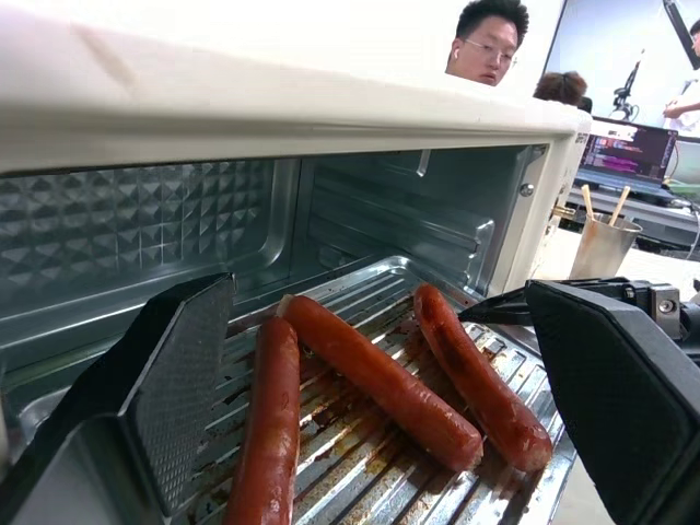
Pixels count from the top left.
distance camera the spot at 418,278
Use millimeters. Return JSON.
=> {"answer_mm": 317}
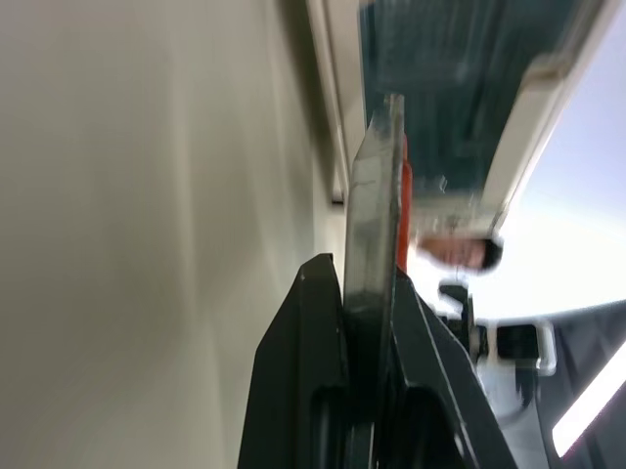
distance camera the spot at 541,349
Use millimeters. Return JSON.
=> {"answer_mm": 348}
